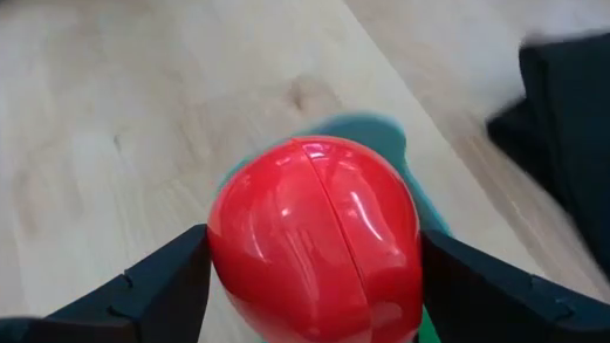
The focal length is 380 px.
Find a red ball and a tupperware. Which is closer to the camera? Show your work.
Red ball: pixel (316, 254), depth ≈ 8.4 cm
Tupperware: pixel (377, 131), depth ≈ 25.2 cm
Depths: 8.4 < 25.2
Closer: red ball
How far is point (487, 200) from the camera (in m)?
0.23
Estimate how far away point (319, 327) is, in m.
0.08
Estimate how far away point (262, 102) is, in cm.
27.5
